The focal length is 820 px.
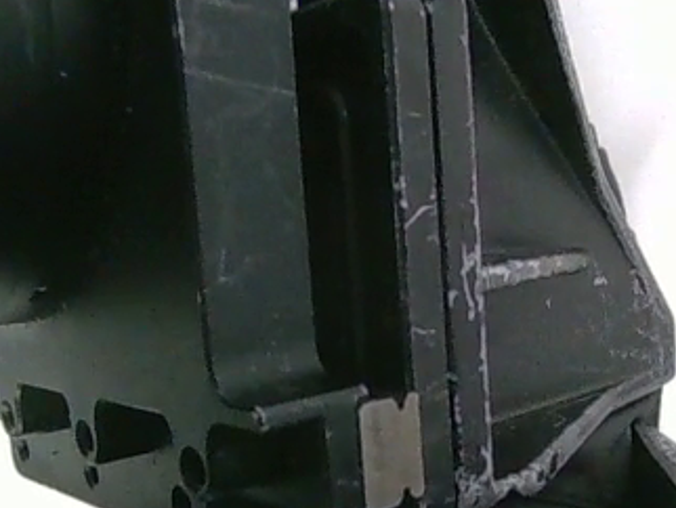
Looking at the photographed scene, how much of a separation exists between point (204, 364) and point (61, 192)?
0.067 ft

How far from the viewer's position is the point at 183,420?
0.078 metres

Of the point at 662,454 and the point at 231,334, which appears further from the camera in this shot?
the point at 662,454

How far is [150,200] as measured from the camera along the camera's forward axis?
0.248ft

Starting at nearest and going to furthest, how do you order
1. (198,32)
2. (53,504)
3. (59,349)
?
(198,32) → (59,349) → (53,504)

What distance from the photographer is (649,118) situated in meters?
0.191

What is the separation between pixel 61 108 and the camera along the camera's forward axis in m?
0.075

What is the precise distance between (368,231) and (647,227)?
0.129 metres

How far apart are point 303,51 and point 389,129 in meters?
0.011

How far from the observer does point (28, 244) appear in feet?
0.262

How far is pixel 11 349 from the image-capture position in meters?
0.104

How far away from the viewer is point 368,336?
0.274 feet

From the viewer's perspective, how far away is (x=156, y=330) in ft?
0.255

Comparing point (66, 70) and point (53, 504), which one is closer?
point (66, 70)

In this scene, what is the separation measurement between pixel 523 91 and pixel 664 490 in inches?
2.18

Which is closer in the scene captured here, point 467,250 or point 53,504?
point 467,250

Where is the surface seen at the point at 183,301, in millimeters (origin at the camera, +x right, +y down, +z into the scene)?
(-13, 4, 74)

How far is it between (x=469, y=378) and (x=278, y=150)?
0.031 meters

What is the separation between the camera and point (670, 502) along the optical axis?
97mm

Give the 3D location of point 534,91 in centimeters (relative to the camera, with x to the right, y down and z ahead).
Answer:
(2.5, -2.1, 10.7)

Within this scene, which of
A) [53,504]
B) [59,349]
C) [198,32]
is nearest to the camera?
[198,32]

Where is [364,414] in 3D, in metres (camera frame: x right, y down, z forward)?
(0.002, 0.015, 0.078)
